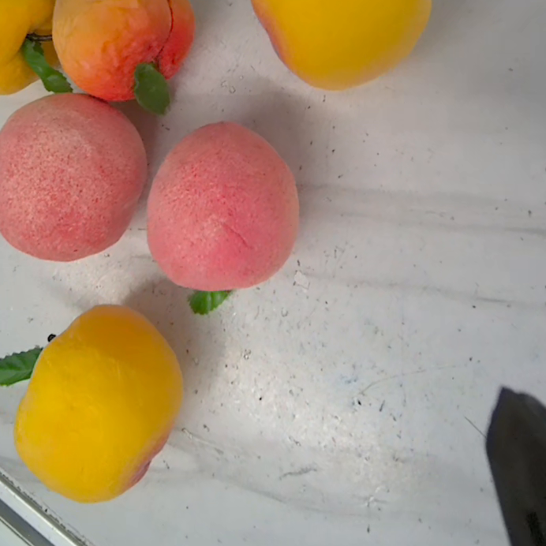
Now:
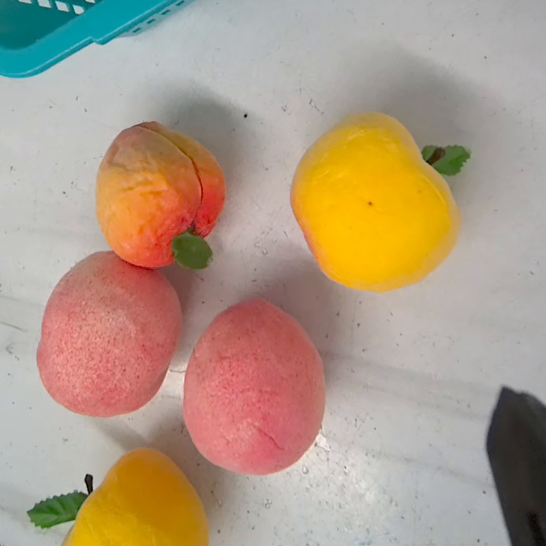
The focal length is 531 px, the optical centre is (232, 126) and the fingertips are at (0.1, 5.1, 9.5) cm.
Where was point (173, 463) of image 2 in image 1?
[143, 318]
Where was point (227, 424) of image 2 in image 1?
[191, 224]
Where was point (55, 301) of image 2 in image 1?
[5, 128]
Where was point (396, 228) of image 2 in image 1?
out of view
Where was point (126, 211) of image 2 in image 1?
[91, 24]
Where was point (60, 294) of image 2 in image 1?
[10, 121]
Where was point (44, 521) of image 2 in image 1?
[3, 378]
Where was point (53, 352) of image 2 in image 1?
[3, 178]
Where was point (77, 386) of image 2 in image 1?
[30, 211]
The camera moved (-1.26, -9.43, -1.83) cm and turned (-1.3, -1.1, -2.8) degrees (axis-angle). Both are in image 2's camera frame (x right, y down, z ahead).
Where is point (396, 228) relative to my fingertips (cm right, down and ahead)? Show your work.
Same point in image 1: out of view, so can't triangulate
Depth by eye ≈ 22.6 cm
Right of the camera ≈ 7.0 cm
Down from the camera ≈ 4.1 cm
Offset = (right, down, depth) − fingertips = (7.0, 4.1, 22.6) − (0.1, 5.1, 9.5) = (6.9, -1.0, 13.1) cm
Between the fingers? no
